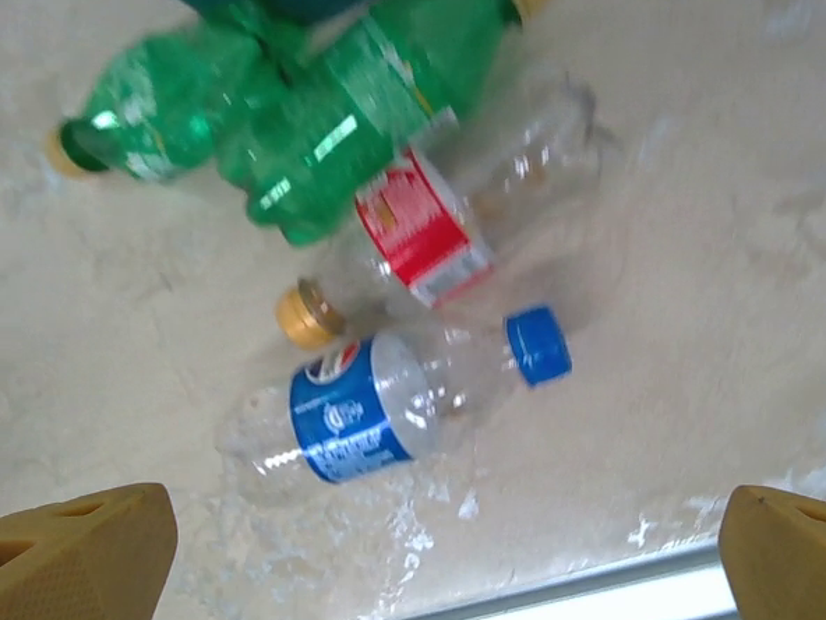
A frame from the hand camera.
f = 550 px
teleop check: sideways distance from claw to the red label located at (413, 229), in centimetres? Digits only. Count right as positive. -1.4
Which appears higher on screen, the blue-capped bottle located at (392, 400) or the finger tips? the blue-capped bottle located at (392, 400)
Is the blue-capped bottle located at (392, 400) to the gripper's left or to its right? left
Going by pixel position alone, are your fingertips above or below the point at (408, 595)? above
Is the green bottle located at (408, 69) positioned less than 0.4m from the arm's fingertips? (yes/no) yes
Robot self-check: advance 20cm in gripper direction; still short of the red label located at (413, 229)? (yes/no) no
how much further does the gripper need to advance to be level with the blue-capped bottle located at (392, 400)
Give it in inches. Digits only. 4.3
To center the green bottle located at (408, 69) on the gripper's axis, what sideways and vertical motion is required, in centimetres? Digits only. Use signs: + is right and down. (-1.7, -6.1)
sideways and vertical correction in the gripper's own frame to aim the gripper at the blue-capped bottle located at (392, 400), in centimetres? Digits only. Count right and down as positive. (-2.2, 5.6)
